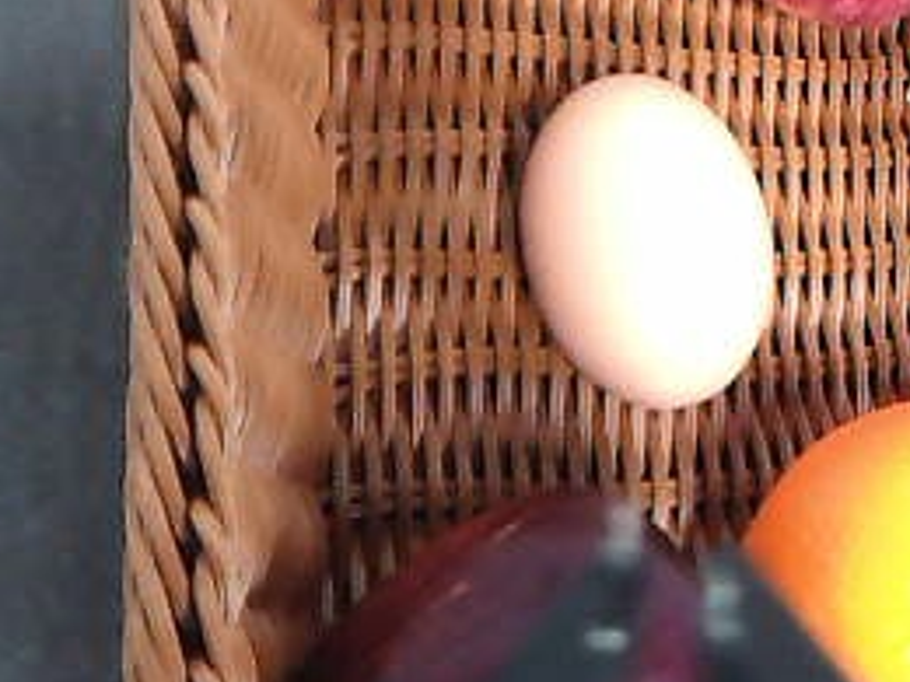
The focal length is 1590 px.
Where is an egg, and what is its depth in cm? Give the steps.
Pixel: (645, 225)
Endpoints: (614, 80), (679, 402)
Size in the image = √((679 − 614)² + (402 − 80)²) = 328 px
Physical size ≈ 5.8 cm
Depth = focal length × physical size / size in the image = 1590 × 5.8 / 328 = 28.1 cm
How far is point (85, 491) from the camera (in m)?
0.266
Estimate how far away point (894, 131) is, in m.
0.342
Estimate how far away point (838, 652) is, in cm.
24.1
